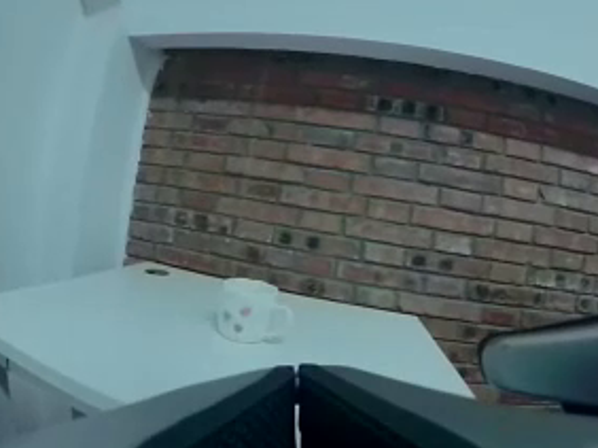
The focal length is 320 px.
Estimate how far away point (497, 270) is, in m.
0.772
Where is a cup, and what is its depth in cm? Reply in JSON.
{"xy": [251, 311], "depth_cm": 49.4}
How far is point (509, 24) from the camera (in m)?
0.627
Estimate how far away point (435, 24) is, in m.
0.665
